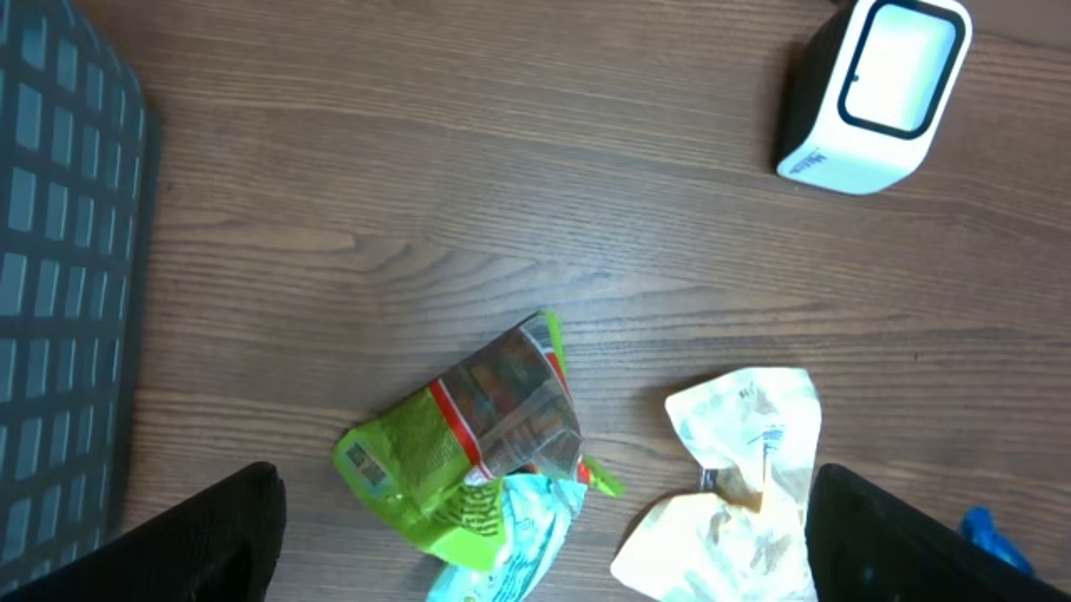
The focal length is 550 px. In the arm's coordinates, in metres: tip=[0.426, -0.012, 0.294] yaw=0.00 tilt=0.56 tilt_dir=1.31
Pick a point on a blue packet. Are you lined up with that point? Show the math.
Blue packet: pixel (541, 500)
Spot straight below the gripper: (470, 387)
Error right in the picture ≈ 0.045 m
Error up in the picture ≈ -0.069 m
Picture right, in the arm's axes = (cos(yaw), sin(yaw)) = (cos(0.00), sin(0.00)) = (1.000, 0.000)
Picture up, in the arm's axes = (-sin(yaw), cos(yaw)) = (0.000, 1.000)
Move = error right × picture right + error up × picture up = 0.045 × (1.000, 0.000) + (-0.069) × (0.000, 1.000) = (0.045, -0.069) m
Goal = tip + move = (0.426, -0.012) + (0.045, -0.069) = (0.471, -0.081) m
Distance to move = √(0.045² + (-0.069)²) = 0.082 m
Lined up (within 0.02 m)? 0.082 ≥ 0.02, so no
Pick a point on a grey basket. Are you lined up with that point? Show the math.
Grey basket: pixel (79, 142)
Spot straight below the gripper: (470, 387)
Error right in the picture ≈ -0.203 m
Error up in the picture ≈ 0.128 m
Picture right, in the arm's axes = (cos(yaw), sin(yaw)) = (cos(0.00), sin(0.00)) = (1.000, 0.000)
Picture up, in the arm's axes = (-sin(yaw), cos(yaw)) = (0.000, 1.000)
Move = error right × picture right + error up × picture up = -0.203 × (1.000, 0.000) + 0.128 × (0.000, 1.000) = (-0.203, 0.128) m
Goal = tip + move = (0.426, -0.012) + (-0.203, 0.128) = (0.223, 0.116) m
Distance to move = √((-0.203)² + 0.128²) = 0.240 m
Lined up (within 0.02 m)? 0.240 ≥ 0.02, so no
